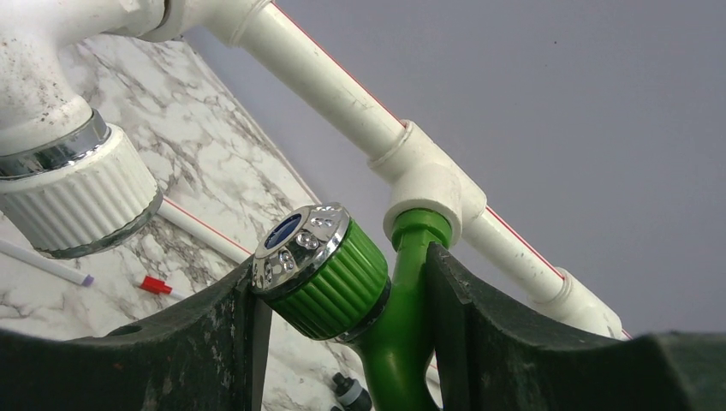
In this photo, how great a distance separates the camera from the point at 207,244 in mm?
530

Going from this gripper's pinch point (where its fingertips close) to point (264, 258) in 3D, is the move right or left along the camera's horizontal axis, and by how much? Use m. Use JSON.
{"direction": "left", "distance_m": 0.025}

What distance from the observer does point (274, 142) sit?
78.3 cm

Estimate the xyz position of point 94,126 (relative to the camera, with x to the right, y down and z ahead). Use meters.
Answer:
(-0.076, -0.023, 0.103)

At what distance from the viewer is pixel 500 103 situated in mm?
574

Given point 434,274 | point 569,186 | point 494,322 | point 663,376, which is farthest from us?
point 569,186

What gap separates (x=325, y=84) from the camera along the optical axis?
0.174 meters

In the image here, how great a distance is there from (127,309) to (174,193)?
0.615 ft

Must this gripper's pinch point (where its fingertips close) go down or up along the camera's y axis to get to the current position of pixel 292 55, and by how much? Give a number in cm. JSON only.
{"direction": "up", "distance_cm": 8.8}

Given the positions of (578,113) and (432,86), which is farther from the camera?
(432,86)

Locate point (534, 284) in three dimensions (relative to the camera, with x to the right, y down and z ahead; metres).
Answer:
(0.107, 0.049, 0.233)

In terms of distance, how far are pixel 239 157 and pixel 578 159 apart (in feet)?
1.863

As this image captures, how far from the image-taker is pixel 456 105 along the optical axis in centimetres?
60.4

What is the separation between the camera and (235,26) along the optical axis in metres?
0.160

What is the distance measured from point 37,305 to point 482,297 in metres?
0.450

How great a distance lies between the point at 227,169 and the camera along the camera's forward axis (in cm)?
64.7

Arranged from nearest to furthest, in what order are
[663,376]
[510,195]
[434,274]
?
[663,376]
[434,274]
[510,195]

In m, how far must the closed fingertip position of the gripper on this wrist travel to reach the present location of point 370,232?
0.604

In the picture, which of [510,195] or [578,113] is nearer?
[578,113]

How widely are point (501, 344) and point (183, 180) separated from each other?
0.592m

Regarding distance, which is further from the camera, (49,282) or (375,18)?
(375,18)

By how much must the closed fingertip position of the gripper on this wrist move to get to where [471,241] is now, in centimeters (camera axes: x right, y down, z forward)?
(6.8, 0.1, 7.2)

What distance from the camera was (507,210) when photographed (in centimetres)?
62.3

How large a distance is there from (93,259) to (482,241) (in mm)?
429

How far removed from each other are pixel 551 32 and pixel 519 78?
2.76 inches

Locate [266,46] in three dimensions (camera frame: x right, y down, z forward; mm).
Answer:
(-44, -72, 166)

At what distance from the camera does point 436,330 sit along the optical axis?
116 millimetres
